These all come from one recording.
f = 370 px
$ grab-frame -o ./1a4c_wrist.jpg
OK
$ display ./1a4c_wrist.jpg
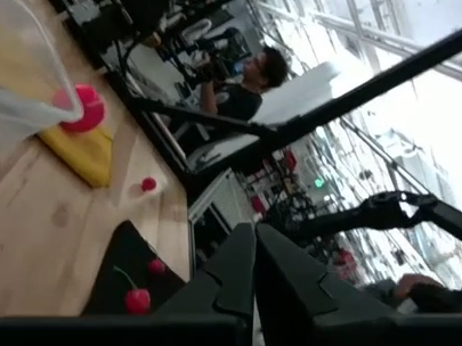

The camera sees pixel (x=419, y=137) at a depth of 3.95 m.
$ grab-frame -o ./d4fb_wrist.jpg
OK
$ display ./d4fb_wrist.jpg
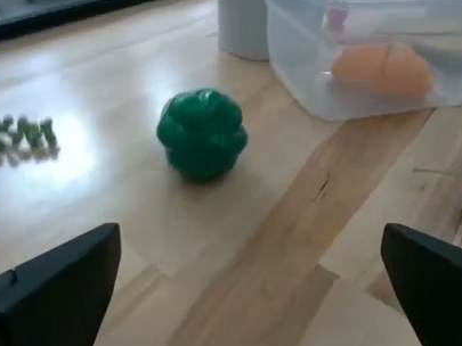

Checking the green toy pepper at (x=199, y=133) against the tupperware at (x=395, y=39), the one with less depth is the green toy pepper.
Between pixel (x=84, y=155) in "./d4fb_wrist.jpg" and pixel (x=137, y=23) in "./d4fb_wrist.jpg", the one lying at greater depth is pixel (x=137, y=23) in "./d4fb_wrist.jpg".
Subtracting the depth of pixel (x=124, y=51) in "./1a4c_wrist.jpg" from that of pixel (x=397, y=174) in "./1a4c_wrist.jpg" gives 3.55 m.
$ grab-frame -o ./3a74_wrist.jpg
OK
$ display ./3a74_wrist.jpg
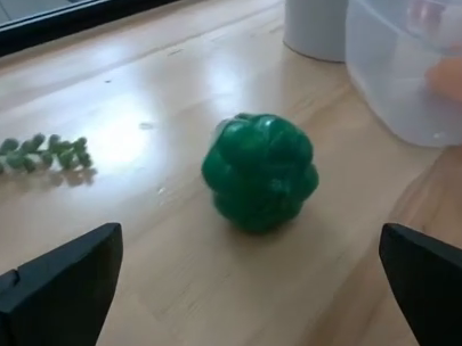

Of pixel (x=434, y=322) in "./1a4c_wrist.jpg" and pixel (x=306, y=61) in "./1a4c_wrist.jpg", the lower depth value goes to pixel (x=434, y=322) in "./1a4c_wrist.jpg".
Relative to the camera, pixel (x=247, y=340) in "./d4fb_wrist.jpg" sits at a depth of 0.14 m.
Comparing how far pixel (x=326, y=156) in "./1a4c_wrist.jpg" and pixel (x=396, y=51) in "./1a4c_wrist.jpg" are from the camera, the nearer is pixel (x=396, y=51) in "./1a4c_wrist.jpg".
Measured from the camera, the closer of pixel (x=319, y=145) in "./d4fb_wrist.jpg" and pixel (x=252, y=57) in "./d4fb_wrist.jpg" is pixel (x=319, y=145) in "./d4fb_wrist.jpg".
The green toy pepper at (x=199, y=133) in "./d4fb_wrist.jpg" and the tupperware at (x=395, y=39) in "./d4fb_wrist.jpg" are 0.13 m apart.
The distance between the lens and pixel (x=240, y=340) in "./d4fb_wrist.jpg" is 0.14 m.
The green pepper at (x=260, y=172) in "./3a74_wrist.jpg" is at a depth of 0.14 m.
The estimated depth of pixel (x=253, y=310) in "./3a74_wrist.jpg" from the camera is 0.14 m.
